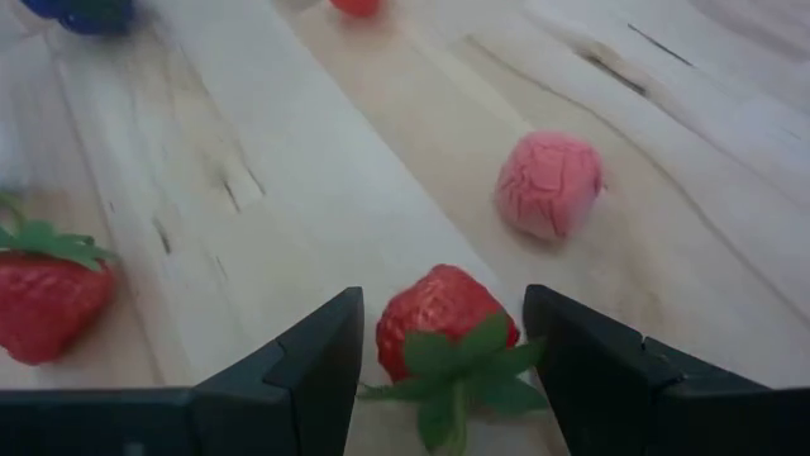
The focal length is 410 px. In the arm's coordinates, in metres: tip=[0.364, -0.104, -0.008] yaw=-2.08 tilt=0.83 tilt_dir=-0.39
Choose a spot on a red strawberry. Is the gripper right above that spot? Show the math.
Red strawberry: pixel (436, 321)
Where the gripper would land: (447, 300)
Gap right in the image ≈ -0.001 m
Gap up in the image ≈ -0.010 m
Image right, in the arm's axes = (cos(yaw), sin(yaw)) = (cos(-2.08), sin(-2.08)) = (-0.487, -0.873)
Image up, in the arm's axes = (-sin(yaw), cos(yaw)) = (0.873, -0.487)
Move = gap right × image right + gap up × image up = -0.001 × (-0.487, -0.873) + (-0.010) × (0.873, -0.487) = (-0.008, 0.006) m
New position = tip + move = (0.364, -0.104) + (-0.008, 0.006) = (0.356, -0.098) m
Distance to move = √((-0.008)² + 0.006²) = 0.010 m
Lined up (within 0.02 m)? 0.010 < 0.02, so yes
